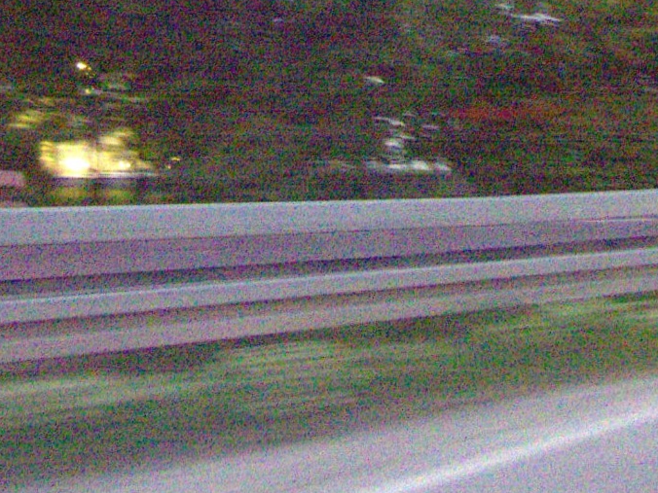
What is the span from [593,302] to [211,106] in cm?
1365

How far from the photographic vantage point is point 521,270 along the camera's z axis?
6782 mm

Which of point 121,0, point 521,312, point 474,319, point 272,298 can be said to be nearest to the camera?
point 272,298

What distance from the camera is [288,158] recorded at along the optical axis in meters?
19.6

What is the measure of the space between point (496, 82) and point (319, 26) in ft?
23.9

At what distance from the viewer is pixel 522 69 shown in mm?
24498

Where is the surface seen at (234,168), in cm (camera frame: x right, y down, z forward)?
(-196, -151, 1937)

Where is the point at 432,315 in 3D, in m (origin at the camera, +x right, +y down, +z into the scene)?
(0.66, 0.42, 6.42)

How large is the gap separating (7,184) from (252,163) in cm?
488

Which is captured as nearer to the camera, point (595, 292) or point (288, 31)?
point (595, 292)

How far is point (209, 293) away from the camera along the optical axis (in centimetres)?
543

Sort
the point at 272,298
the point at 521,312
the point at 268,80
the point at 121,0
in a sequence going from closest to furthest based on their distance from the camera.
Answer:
the point at 272,298, the point at 521,312, the point at 121,0, the point at 268,80

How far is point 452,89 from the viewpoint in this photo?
79.2 ft

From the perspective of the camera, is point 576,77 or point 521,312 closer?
point 521,312

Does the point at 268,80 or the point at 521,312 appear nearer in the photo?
the point at 521,312

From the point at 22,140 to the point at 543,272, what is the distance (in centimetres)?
1249

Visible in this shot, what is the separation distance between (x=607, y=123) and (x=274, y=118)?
9.27 meters

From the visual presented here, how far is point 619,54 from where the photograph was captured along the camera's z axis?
25.3 m

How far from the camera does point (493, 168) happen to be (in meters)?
26.3

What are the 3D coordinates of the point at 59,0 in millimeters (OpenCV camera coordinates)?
(-5032, -4401, 17165)

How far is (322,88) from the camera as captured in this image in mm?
19871

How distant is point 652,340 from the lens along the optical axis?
7165 millimetres

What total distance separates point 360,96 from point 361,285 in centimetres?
1459
